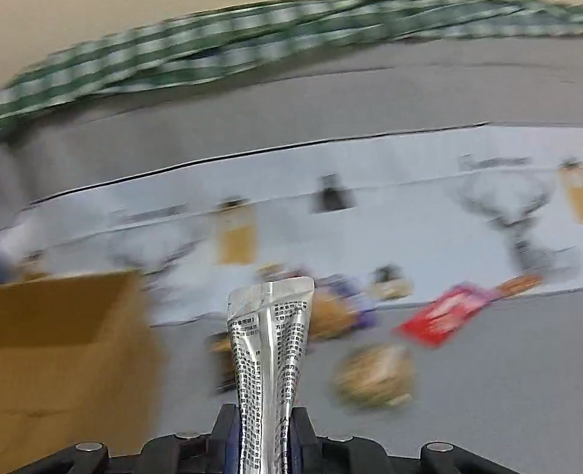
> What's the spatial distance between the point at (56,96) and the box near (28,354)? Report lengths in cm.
The distance is about 46.7 cm.
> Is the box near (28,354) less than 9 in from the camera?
no
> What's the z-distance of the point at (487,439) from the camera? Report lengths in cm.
The point at (487,439) sits about 36.2 cm away.
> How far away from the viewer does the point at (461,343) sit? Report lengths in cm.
The depth is 50.0 cm.
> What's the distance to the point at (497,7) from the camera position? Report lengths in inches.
It's roughly 28.8 in from the lens.
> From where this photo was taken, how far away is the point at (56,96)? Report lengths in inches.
28.4 in, roughly.
